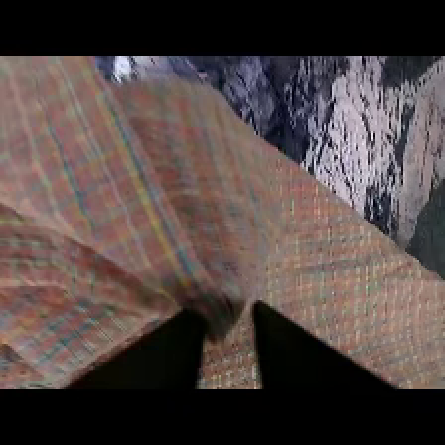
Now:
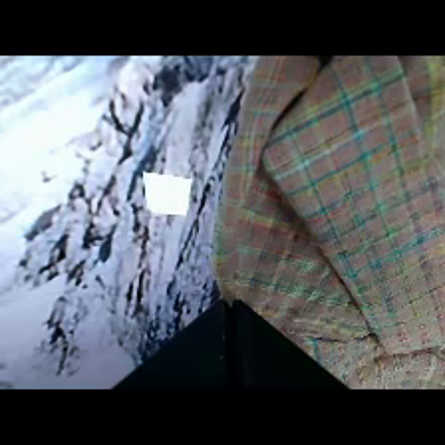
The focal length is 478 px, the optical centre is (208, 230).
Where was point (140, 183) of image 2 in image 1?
out of view
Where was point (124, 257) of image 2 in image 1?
out of view
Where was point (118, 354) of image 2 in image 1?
out of view
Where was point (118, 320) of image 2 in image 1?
out of view
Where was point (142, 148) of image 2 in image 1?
out of view
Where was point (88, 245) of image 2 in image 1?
out of view
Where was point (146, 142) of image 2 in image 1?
out of view
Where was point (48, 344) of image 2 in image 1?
out of view
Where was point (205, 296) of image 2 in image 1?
out of view
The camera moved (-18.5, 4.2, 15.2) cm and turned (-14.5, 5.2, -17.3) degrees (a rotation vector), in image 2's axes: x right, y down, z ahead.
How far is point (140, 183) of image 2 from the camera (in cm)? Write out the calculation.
In image 1: out of view, so can't triangulate
Estimated depth ≈ 17.6 cm
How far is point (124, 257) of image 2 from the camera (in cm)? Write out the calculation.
In image 1: out of view, so can't triangulate
Estimated depth ≈ 18.5 cm
